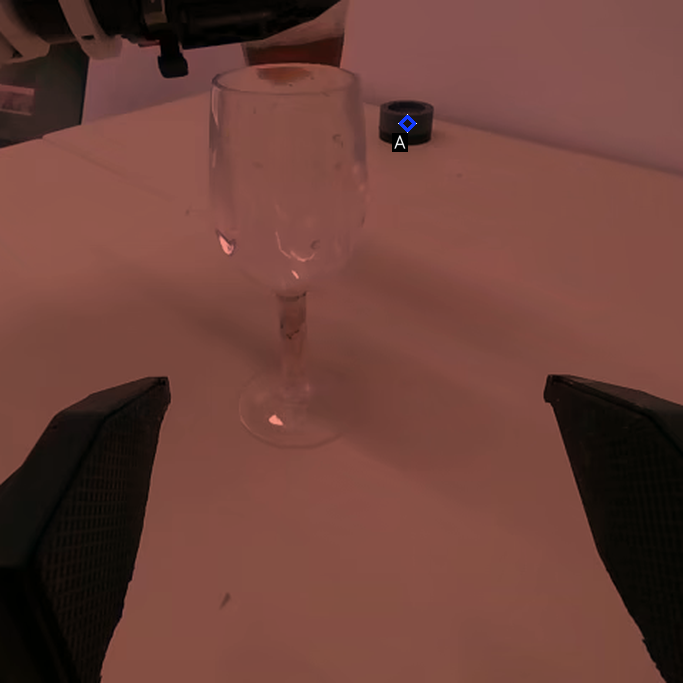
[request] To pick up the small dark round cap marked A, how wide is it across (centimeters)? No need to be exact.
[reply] Maybe 6 centimeters.
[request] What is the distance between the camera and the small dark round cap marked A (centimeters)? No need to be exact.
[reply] Depth: 63 centimeters.
